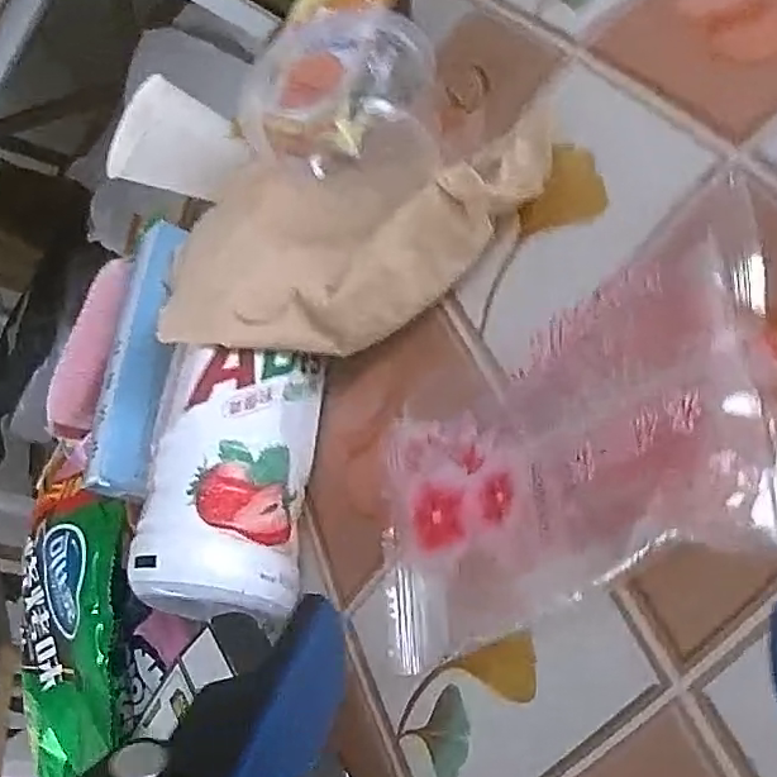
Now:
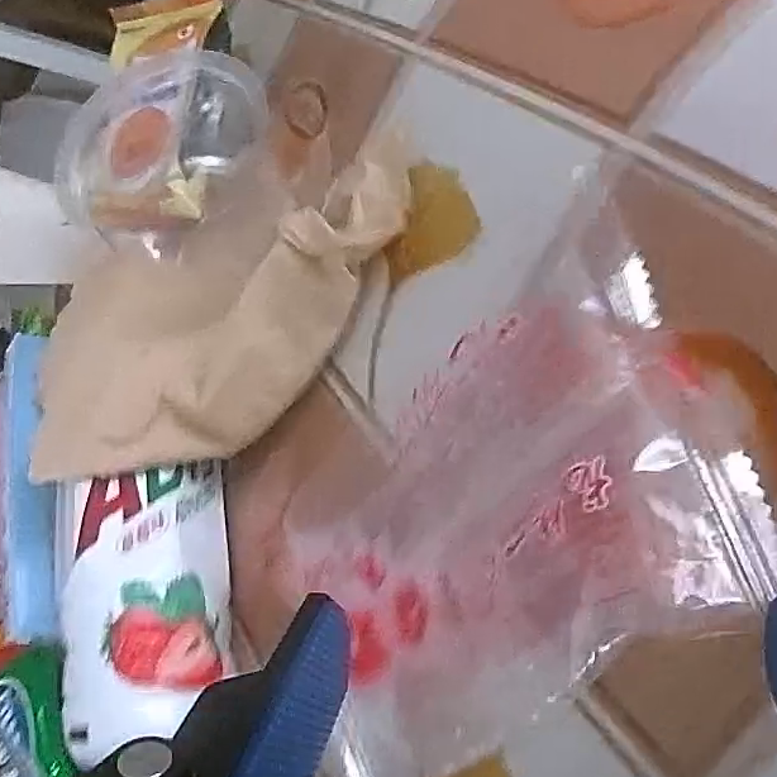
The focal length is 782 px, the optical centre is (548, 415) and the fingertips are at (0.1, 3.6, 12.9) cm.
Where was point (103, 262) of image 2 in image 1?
[260, 174]
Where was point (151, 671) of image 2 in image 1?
[229, 517]
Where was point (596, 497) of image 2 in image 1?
[684, 421]
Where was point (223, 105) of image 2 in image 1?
[393, 65]
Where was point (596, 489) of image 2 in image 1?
[686, 415]
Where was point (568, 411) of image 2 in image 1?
[668, 357]
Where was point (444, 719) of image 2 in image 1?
[492, 598]
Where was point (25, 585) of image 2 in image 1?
[114, 440]
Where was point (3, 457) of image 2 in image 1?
[122, 324]
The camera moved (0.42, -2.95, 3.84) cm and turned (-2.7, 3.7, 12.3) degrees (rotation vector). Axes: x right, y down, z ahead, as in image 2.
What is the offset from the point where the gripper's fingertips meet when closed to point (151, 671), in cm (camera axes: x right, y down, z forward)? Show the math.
In image 1: (229, 517)
Lens distortion: too large to triangulate
Depth ≈ 20.3 cm
Right of the camera ≈ -11.9 cm
Down from the camera ≈ 7.7 cm
Offset = (right, down, depth) − fingertips = (-11.9, 7.7, 20.3) − (0.1, 3.6, 12.9) = (-12.0, 4.1, 7.4) cm
Between the fingers? no
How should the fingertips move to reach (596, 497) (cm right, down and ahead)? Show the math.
In image 1: (684, 421)
Lens distortion: small
Corrected for the turn = (684, 421) rotated by (2.7, -3.7, -12.3) degrees = (627, 361)
Shift in y = 361 − 497 = -136 px
Pixels from centre = 361 − 415 = -54 px
Depth = (focal length × move down − pixels from centre × move ahead) ÷ shift = (782 × (-2.95) − (-54) × 3.84) ÷ (-136) = (-2306.9 − (-207.36)) ÷ (-136) = -2099.54 ÷ (-136) = 15.4 cm
Right of the camera = (x − centre x) × depth ÷ focal length = (596 − 548) × 15.4 ÷ 782 = 0.9 cm
Down from the camera = (y − centre y) × depth ÷ focal length = (497 − 415) × 15.4 ÷ 782 = 1.6 cm
Offset = (right, down, depth) − fingertips = (0.9, 1.6, 15.4) − (0.1, 3.6, 12.9) = (0.8, -2.0, 2.5) cm
Between the fingers? no
